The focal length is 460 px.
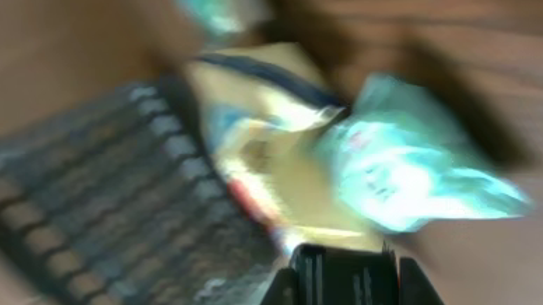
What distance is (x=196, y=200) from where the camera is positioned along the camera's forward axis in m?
0.629

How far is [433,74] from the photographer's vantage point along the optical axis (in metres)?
0.183

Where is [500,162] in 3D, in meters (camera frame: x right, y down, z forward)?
(0.096, 0.005, 0.180)

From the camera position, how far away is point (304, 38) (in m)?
0.263

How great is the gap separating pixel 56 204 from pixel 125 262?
108 millimetres

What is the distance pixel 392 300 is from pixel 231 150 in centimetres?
18.1

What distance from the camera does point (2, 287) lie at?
89.7 cm

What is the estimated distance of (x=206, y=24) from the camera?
287 mm

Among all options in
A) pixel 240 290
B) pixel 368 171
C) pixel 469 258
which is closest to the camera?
pixel 368 171

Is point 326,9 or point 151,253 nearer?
point 326,9

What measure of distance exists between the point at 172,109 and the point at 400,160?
1.500ft

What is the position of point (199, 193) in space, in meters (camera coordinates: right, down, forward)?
(-0.093, 0.054, 0.628)

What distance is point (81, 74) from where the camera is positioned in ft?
2.896

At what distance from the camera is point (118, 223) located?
1.922ft

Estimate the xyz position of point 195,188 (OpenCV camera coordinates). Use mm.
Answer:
(-98, 47, 625)

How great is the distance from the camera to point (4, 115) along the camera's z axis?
2.798 feet

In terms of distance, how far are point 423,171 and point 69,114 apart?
1.694ft

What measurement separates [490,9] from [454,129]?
54 mm

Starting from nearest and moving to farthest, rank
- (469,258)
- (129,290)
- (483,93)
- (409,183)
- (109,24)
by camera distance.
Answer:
(483,93) → (409,183) → (469,258) → (129,290) → (109,24)

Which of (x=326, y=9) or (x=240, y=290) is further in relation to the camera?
(x=240, y=290)

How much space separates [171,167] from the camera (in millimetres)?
607

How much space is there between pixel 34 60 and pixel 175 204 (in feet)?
1.448

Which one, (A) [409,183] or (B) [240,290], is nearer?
(A) [409,183]
